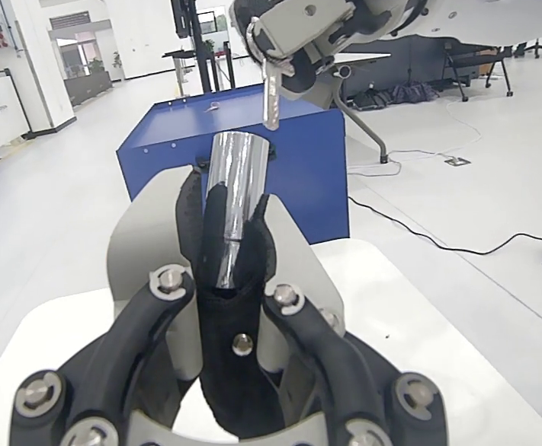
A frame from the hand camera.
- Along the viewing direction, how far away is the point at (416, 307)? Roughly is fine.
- 49 cm
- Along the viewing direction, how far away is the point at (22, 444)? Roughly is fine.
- 6 cm
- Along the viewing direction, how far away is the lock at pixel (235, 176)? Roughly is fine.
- 12 cm
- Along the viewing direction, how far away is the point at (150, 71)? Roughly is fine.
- 684 cm
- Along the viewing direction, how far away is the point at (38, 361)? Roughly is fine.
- 47 cm
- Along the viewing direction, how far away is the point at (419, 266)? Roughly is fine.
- 159 cm
